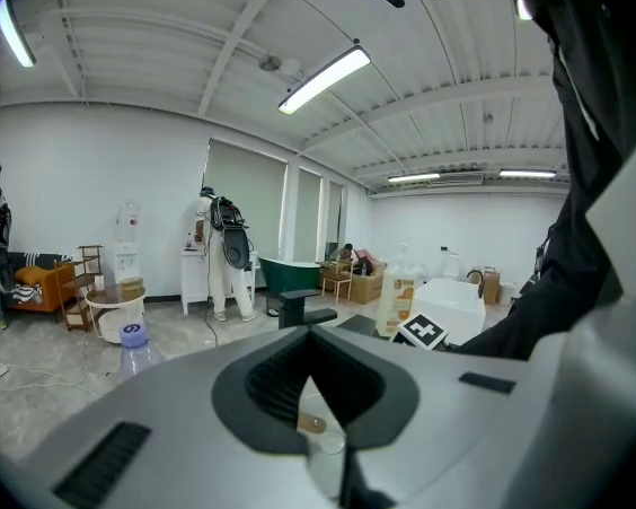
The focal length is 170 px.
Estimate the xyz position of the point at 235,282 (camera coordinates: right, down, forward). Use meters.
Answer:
(-0.930, 0.328, 1.784)

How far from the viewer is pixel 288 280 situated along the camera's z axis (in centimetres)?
260.3

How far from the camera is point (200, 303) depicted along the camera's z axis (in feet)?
6.73

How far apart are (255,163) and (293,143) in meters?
0.82

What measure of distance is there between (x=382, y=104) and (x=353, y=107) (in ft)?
1.33

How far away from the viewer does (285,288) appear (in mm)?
2635

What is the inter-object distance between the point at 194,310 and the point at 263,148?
2839 millimetres

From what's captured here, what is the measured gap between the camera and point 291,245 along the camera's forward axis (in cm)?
331.4

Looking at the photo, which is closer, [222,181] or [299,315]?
[299,315]

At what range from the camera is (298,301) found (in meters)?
0.36

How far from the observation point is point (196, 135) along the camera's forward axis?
182.8cm

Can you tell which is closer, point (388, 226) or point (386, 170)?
point (386, 170)

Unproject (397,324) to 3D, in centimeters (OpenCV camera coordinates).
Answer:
(26.0, 22.9, 51.5)

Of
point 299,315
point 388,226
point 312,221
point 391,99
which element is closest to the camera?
point 299,315

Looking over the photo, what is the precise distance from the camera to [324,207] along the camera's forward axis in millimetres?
3878

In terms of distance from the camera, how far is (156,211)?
165.4 centimetres

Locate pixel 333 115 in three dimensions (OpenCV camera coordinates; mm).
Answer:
(258, -2069, 2095)

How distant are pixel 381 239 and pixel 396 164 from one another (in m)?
2.29

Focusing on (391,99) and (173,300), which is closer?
(391,99)

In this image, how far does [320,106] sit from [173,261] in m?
3.00

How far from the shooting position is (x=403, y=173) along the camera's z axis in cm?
368.1

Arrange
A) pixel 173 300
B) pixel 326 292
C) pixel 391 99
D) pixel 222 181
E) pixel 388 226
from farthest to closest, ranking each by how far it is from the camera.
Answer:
1. pixel 388 226
2. pixel 326 292
3. pixel 222 181
4. pixel 173 300
5. pixel 391 99

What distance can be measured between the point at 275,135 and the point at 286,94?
3.064 feet
